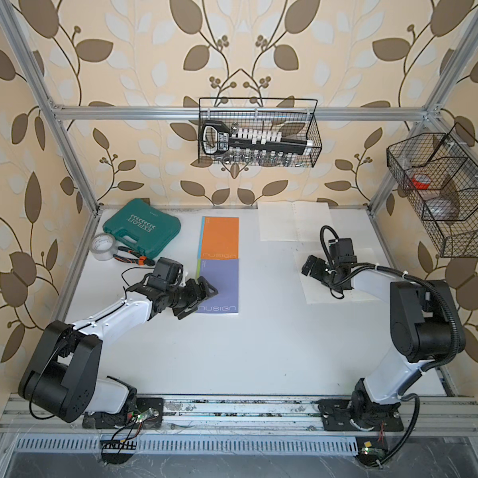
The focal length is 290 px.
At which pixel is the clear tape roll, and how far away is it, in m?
(104, 246), 1.103 m
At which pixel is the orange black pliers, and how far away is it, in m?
(140, 260), 1.051 m
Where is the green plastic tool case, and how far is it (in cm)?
(137, 226), 110.6 cm
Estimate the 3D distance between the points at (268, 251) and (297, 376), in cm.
42.2
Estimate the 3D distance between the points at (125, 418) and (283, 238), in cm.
77.1
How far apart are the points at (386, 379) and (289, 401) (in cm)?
28.4
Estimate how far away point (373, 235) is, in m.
1.14
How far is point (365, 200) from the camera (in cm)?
124.5
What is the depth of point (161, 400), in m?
0.77
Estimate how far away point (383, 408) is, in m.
0.65
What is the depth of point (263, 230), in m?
1.16
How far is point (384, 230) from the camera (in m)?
1.22
